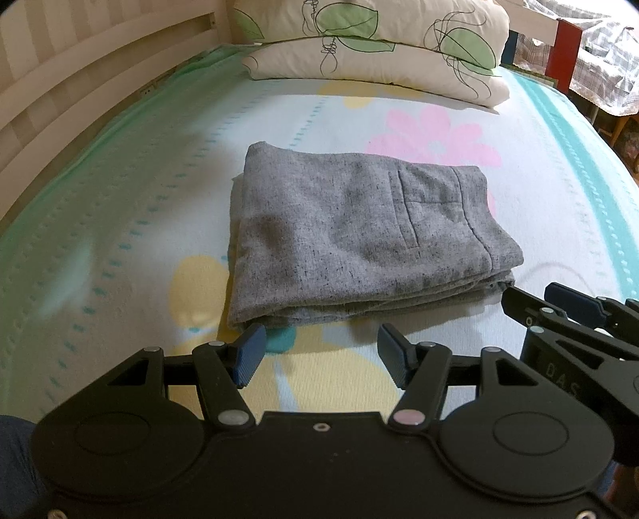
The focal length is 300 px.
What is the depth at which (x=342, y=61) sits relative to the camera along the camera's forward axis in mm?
549

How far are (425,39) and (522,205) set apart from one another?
0.41 metres

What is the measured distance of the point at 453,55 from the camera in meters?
0.48

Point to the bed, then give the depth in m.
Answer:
(120,192), 0.375 m

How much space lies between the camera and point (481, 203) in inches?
11.82

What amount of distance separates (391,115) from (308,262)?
0.39 metres

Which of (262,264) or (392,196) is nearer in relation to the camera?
(262,264)

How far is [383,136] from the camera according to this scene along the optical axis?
436mm

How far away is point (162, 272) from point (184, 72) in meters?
0.84

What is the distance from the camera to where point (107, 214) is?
345 mm

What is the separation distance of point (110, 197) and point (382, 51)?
0.59m

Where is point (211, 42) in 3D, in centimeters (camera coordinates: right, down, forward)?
(-41.0, -77.9, 79.6)

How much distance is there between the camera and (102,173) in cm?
41.9

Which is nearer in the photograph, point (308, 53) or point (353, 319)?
point (353, 319)

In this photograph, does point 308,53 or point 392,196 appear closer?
point 392,196

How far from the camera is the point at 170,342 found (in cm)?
23.3

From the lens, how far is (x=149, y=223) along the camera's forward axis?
1.073 feet

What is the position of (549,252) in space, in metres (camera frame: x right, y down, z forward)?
(0.268, -0.009, 0.283)
